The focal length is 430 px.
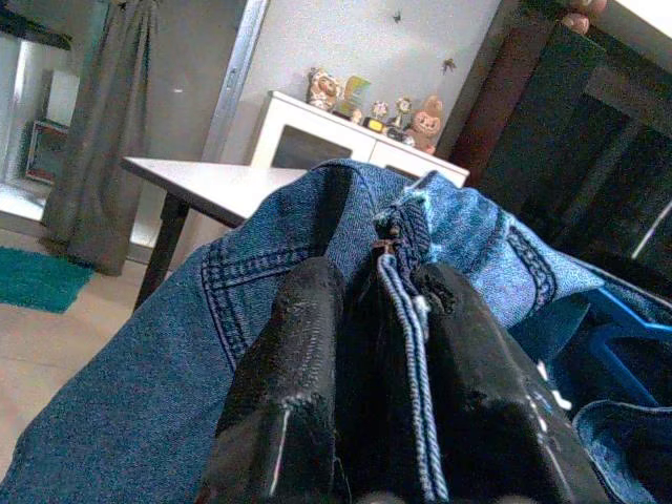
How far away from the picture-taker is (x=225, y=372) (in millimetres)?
113

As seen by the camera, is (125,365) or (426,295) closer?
(426,295)

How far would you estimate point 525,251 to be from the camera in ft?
0.39

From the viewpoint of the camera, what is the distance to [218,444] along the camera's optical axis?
60 millimetres

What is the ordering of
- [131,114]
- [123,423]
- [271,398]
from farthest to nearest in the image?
[131,114], [123,423], [271,398]

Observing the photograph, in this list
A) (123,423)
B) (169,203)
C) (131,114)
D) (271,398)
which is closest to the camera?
(271,398)

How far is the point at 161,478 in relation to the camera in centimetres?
10.4

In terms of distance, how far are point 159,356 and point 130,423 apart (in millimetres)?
18

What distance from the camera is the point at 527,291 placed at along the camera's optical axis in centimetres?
11.5

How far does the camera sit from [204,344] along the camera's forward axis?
0.12m

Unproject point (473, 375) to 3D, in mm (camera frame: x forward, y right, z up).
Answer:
(59, 19, -17)

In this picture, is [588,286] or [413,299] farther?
[588,286]

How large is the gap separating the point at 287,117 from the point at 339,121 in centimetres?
14.5

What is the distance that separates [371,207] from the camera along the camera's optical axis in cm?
11.5

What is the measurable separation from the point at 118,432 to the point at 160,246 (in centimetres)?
67.0

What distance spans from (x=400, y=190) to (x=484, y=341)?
0.07m

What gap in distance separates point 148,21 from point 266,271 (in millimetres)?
1342

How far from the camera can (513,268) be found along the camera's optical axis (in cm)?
11.6

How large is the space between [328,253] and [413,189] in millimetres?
27

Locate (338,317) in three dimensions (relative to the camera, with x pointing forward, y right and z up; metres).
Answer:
(0.077, 0.000, -0.012)

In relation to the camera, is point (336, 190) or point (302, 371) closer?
point (302, 371)

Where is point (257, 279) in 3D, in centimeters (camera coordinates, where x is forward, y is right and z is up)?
(12.4, -2.4, -0.8)

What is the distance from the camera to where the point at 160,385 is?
4.46 inches
